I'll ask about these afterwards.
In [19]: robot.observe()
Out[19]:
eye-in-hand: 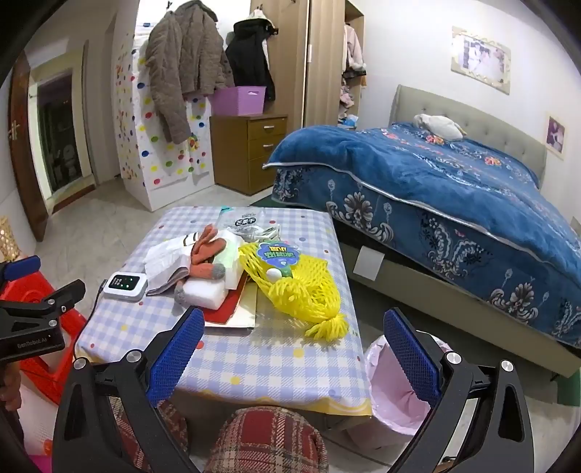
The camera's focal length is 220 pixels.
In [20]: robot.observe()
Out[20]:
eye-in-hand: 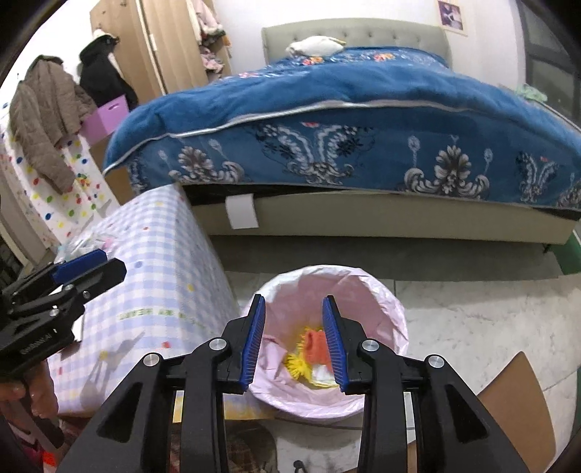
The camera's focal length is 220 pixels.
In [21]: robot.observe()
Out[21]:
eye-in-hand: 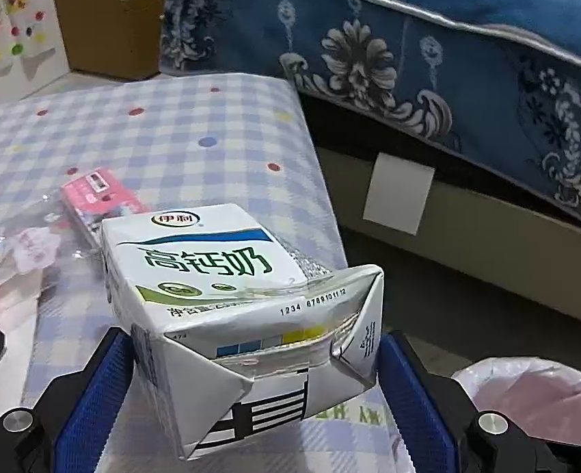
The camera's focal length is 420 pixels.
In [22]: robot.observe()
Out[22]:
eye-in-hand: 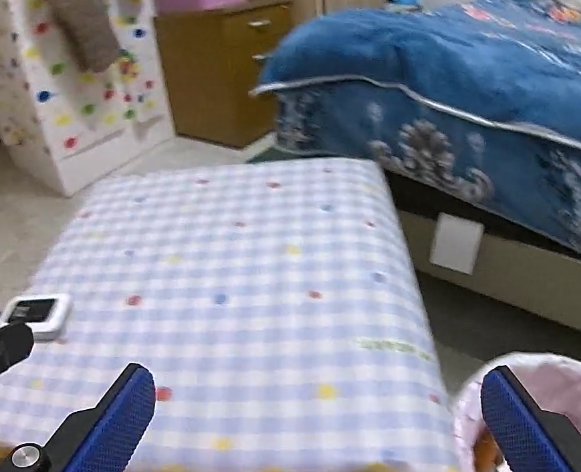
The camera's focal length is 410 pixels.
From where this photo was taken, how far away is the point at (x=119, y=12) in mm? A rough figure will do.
1427mm
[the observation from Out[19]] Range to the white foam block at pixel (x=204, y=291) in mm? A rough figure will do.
305mm
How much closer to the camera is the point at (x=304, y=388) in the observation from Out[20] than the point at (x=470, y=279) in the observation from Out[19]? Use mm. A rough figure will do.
70mm
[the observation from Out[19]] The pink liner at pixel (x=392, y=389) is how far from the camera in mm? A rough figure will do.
475mm
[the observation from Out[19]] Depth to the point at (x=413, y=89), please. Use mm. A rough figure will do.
1682mm
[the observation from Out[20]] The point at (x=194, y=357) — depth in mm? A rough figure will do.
66mm
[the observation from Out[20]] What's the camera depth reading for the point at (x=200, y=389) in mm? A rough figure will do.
52mm
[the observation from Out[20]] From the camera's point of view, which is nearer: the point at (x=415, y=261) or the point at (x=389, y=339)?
the point at (x=389, y=339)
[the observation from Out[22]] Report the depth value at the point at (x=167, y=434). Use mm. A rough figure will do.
284mm
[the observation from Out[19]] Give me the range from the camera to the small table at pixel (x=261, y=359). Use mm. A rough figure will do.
265mm
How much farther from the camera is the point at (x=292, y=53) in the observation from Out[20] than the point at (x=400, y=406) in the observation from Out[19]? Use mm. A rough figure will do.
986mm
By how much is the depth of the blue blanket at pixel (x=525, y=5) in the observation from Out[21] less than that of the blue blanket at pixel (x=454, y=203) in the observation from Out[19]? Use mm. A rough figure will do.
124mm
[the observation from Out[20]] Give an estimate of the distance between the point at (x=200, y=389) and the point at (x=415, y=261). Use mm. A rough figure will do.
771mm
